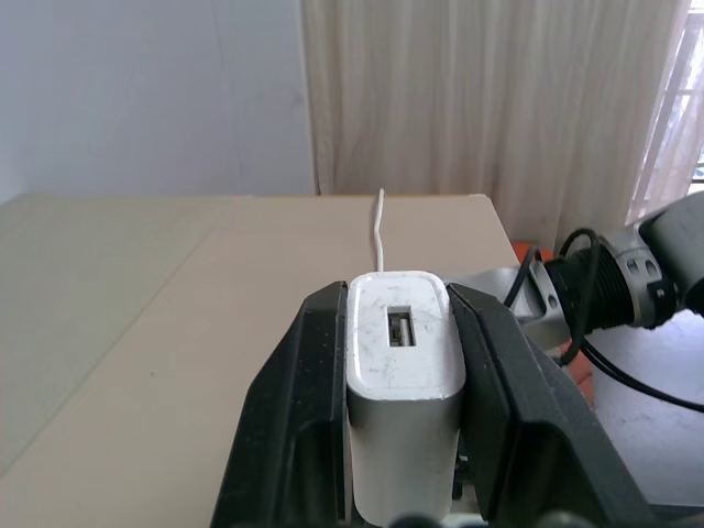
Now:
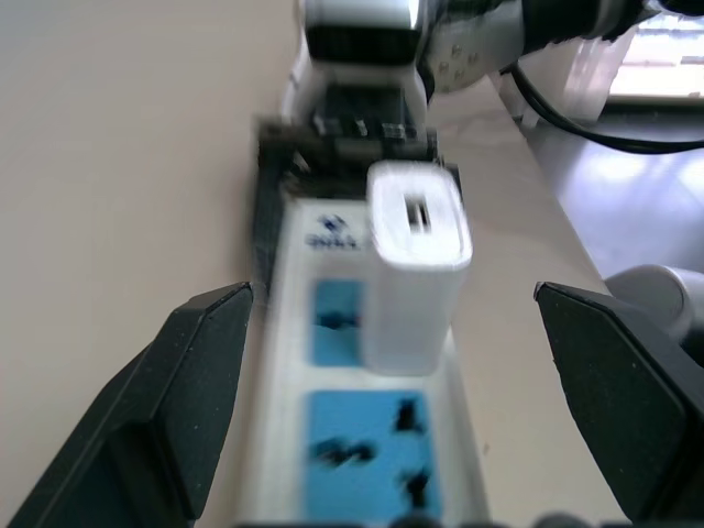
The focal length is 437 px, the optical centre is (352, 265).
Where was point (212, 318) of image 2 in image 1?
on the gripper
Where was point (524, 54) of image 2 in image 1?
[567, 328]
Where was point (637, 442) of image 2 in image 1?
on the gripper
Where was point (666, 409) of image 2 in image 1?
on the gripper
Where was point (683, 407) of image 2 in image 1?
on the gripper
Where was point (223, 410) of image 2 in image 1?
on the gripper
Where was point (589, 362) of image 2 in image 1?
on the gripper
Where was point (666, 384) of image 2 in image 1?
on the gripper
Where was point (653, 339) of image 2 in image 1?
on the gripper
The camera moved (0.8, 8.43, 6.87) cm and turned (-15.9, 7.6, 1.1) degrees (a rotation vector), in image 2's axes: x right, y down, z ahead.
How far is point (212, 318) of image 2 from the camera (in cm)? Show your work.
Match in image 1: it moves with the camera, so can't triangulate
Depth ≈ 7.8 cm
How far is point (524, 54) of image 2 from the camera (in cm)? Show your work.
Match in image 1: (567, 328)
Lens distortion: small
With the camera's turn undone = (567, 328) rotated by (15.9, -7.6, -1.1) degrees = (499, 202)
Disparity in y = 202 - 54 = 148 px
Pixels from centre = 202 - 265 = -63 px
Depth = (focal length * move down - pixels from centre * move ahead) / disparity = (437 * 8.43 - (-63) * 6.87) / 148 = (3683.91 - (-432.81)) / 148 = 4116.72 / 148 = 27.8 cm
